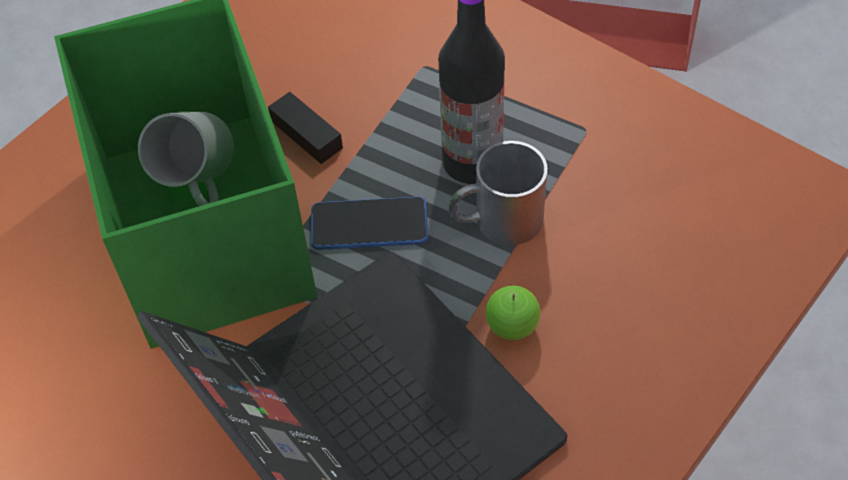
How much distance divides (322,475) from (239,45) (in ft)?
1.60

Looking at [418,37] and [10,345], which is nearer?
[10,345]

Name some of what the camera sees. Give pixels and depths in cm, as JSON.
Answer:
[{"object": "phone", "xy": [369, 223], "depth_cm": 149.6}, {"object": "laptop", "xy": [366, 389], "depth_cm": 136.2}]

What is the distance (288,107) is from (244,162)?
0.299ft

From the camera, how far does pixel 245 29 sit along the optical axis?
5.596 feet

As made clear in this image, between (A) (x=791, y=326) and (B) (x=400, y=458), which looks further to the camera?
(A) (x=791, y=326)

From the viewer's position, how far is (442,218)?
1507 millimetres

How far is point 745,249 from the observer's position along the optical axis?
146.6cm

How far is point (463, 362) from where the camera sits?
1.38 meters

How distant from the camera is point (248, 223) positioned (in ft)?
4.25

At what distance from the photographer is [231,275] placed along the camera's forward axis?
135.8 cm

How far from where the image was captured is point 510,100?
5.286 feet

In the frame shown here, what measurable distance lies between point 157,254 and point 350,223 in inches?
11.25

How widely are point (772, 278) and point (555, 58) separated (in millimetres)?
425

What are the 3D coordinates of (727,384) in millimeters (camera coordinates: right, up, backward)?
(335, -160, -1364)

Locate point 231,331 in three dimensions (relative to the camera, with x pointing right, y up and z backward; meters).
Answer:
(-0.222, -0.106, -1.428)

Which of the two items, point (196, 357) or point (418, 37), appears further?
point (418, 37)

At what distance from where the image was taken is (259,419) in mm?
1229
